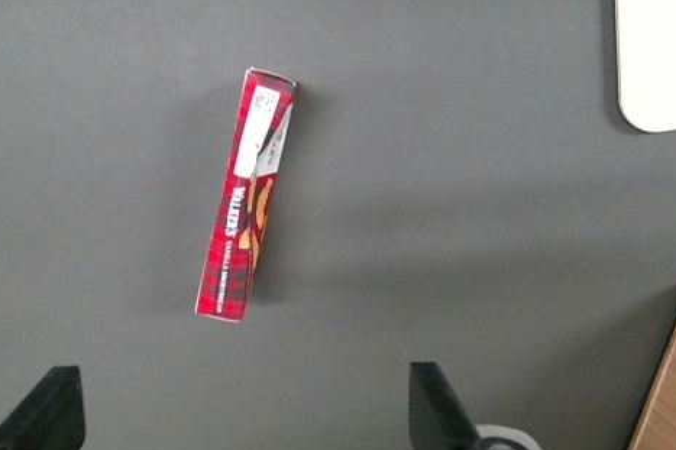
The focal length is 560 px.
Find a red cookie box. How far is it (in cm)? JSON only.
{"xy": [248, 196], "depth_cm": 50.3}
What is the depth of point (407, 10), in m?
0.52
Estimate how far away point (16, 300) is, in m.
0.59
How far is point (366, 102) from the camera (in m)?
0.54
